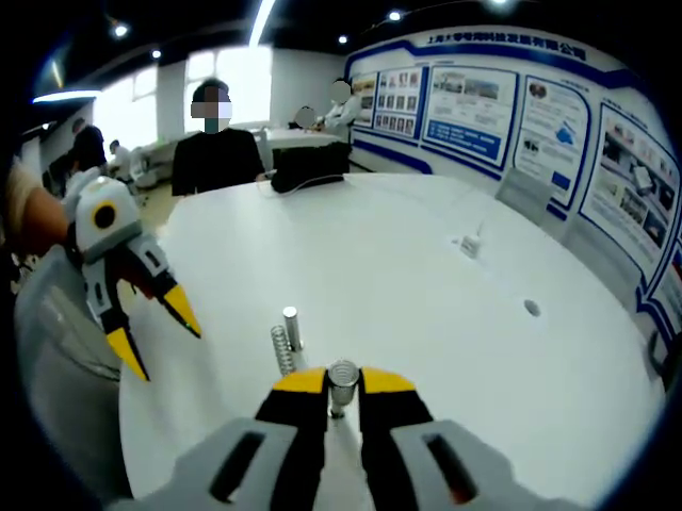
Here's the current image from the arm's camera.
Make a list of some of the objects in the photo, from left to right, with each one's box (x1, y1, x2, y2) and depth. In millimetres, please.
1. gray chair: [251, 128, 274, 176], 1207 mm
2. metal spring: [271, 325, 296, 377], 196 mm
3. black bag: [271, 143, 351, 193], 543 mm
4. wall poster: [352, 72, 377, 127], 3092 mm
5. wall poster: [374, 67, 422, 138], 2468 mm
6. wall poster: [423, 66, 517, 168], 1657 mm

